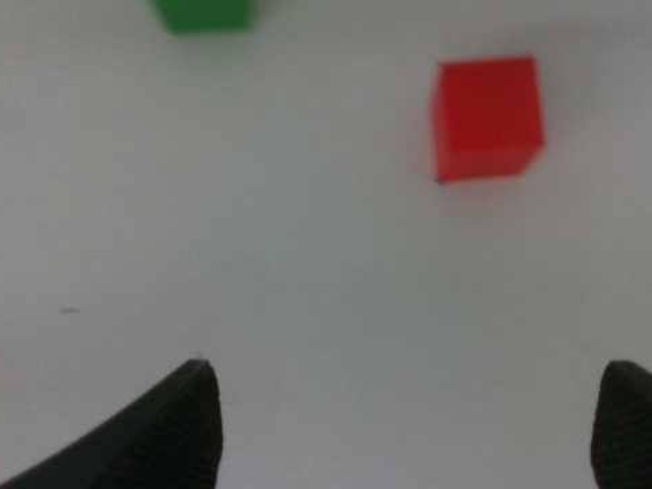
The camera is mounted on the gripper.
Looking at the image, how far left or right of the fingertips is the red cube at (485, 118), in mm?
right: 48
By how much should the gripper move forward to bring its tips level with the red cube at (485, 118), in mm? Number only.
209
